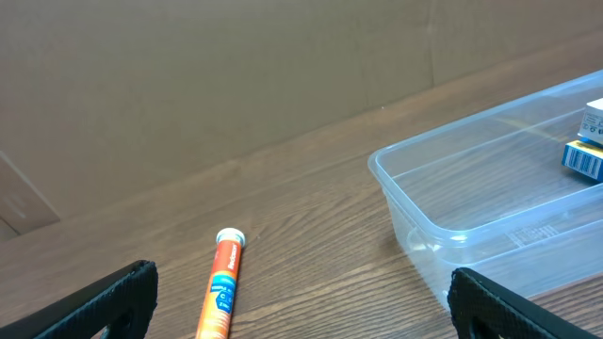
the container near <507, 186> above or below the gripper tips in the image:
above
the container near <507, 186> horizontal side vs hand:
right
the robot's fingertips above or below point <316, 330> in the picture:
above
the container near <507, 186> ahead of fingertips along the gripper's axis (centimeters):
22.5
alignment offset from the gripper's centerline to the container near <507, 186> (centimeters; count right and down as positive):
22.7, 9.2
